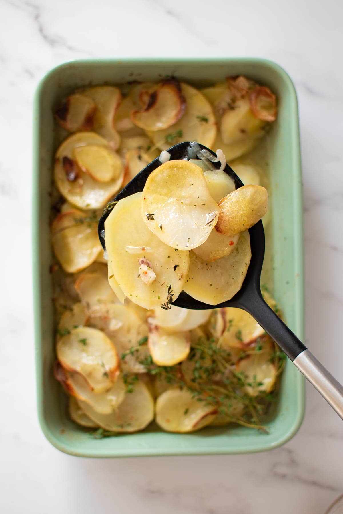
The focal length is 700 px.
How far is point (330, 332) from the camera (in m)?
0.588
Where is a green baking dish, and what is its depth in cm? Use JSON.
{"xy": [279, 252], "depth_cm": 58.1}
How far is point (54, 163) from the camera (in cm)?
58.0
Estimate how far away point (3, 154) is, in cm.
58.8
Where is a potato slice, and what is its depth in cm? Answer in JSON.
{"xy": [128, 262], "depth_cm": 44.5}
